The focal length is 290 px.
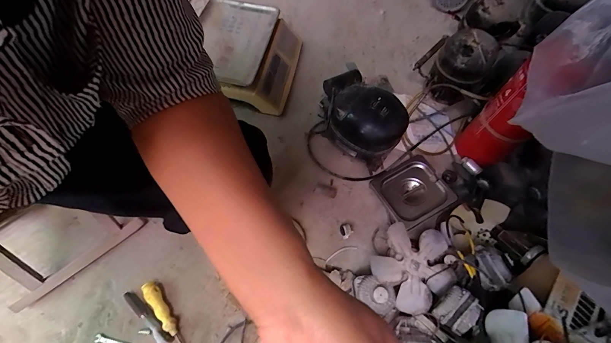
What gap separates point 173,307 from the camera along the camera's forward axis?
62.5cm

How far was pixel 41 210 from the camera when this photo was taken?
2.339 feet

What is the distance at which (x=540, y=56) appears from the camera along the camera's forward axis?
45.5cm

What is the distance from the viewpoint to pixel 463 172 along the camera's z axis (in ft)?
2.528

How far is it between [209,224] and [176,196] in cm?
4.7

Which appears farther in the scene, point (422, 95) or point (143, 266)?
point (422, 95)

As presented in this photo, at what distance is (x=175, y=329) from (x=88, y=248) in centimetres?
28.0

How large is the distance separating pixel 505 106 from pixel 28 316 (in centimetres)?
109.9

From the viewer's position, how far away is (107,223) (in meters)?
0.671

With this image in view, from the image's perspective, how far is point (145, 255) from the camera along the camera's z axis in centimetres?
66.1

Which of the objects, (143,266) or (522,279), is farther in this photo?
(143,266)

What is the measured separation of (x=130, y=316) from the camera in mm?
615

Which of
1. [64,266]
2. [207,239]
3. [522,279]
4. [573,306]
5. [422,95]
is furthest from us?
[422,95]

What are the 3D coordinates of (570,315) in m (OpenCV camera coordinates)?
(0.435, 0.236, 0.478)

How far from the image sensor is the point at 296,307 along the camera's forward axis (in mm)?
165

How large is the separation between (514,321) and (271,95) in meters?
0.729

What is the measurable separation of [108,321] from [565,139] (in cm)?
81.6

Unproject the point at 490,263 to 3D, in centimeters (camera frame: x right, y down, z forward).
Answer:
(37.1, 18.5, 58.6)

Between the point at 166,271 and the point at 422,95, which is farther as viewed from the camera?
the point at 422,95

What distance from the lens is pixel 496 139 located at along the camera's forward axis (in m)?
0.745

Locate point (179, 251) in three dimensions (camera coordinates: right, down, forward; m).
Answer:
(-0.290, 0.185, 0.671)

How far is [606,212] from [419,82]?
0.696 m

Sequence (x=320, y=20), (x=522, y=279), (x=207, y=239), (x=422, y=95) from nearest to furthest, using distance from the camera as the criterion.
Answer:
(x=207, y=239) → (x=522, y=279) → (x=422, y=95) → (x=320, y=20)
